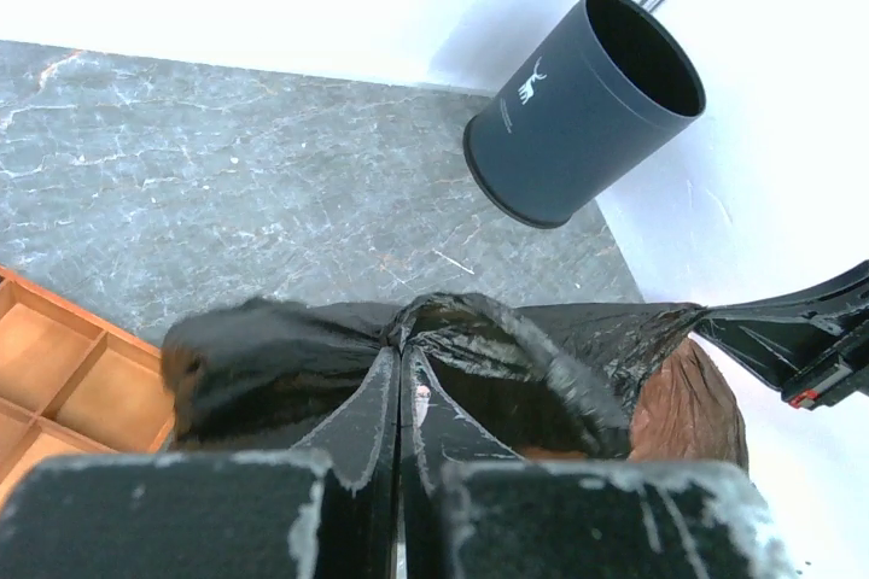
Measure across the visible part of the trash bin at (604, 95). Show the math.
Real span ~ 33.9 cm
Edges: (486, 192), (668, 33)
Span in pixels = sqrt((668 - 486)**2 + (192 - 33)**2) = 242 px
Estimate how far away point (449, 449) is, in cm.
7.8
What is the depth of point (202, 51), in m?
0.660
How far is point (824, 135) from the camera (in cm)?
68.9
